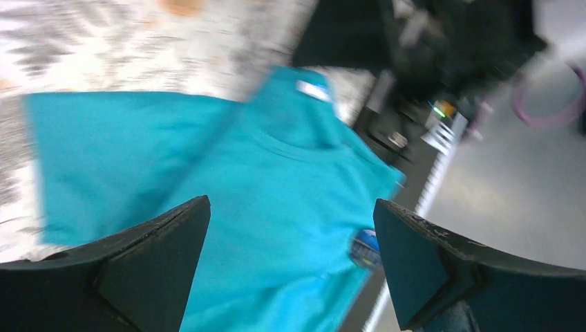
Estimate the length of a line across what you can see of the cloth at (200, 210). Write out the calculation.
Physical size ≈ 36.4 cm
Opposite edges: (46, 228), (396, 189)
Size in pixels = √((396 - 46)² + (228 - 189)²) = 352 px
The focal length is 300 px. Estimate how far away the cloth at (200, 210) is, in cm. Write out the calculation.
Distance = focal length · physical size / size in pixels = 300 · 36.4 / 352 = 31.0 cm
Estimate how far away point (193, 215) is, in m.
0.130
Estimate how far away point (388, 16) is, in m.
0.145
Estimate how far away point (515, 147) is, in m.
0.427
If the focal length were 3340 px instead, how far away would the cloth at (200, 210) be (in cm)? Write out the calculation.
Distance = focal length · physical size / size in pixels = 3340 · 36.4 / 352 = 345.4 cm
